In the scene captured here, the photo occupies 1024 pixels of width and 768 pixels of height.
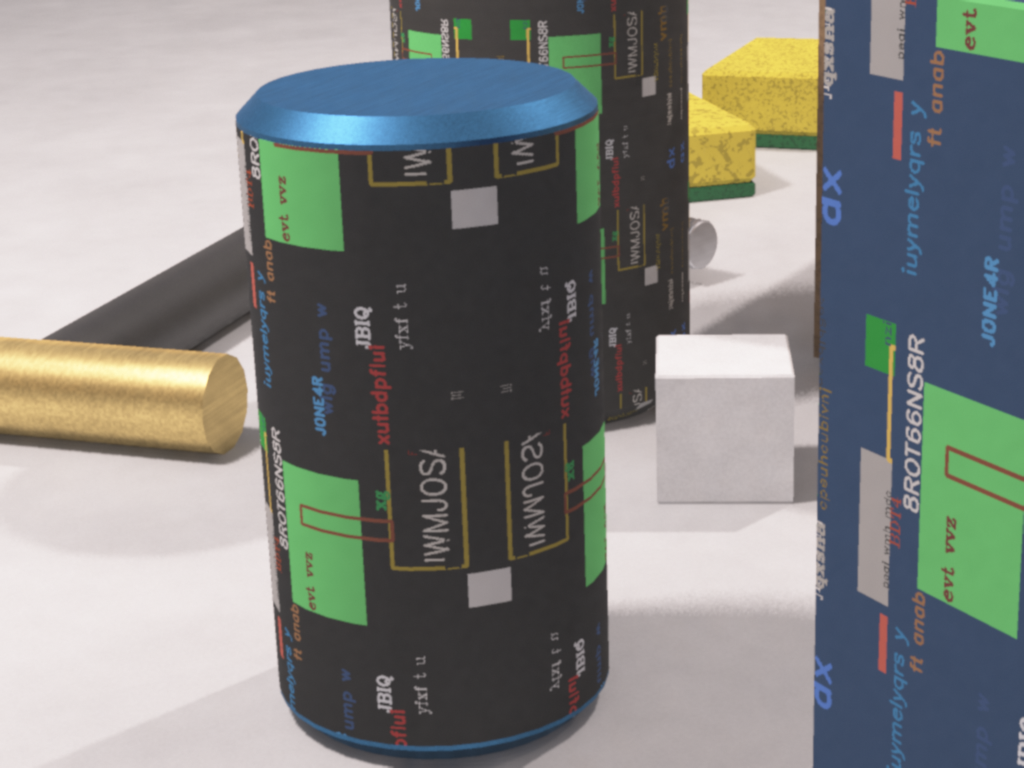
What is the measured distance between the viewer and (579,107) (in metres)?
0.36

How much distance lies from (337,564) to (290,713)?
0.153ft

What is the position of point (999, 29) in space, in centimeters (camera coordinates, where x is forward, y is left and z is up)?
(18.5, -4.5, 3.2)

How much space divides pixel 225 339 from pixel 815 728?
1.401 feet

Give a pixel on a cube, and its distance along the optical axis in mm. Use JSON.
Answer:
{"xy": [724, 419], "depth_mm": 486}

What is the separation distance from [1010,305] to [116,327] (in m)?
0.41

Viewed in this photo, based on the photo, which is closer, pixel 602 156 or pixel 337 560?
pixel 337 560

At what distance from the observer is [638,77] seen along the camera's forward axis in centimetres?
51.9

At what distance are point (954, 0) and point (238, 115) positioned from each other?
19.7 cm

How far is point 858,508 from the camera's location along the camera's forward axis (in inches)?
8.52

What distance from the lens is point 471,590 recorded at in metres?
0.36

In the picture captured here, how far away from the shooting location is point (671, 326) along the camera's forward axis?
55.1cm

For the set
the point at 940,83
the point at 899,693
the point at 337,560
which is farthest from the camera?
the point at 337,560

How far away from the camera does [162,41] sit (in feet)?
3.99

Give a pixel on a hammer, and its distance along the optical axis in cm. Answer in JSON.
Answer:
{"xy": [139, 383], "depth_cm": 53.0}

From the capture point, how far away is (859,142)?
20.5 centimetres

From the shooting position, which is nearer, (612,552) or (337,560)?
(337,560)

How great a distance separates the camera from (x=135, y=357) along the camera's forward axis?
536 millimetres

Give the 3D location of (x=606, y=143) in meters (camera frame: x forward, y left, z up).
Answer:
(0.520, -0.024, 0.062)
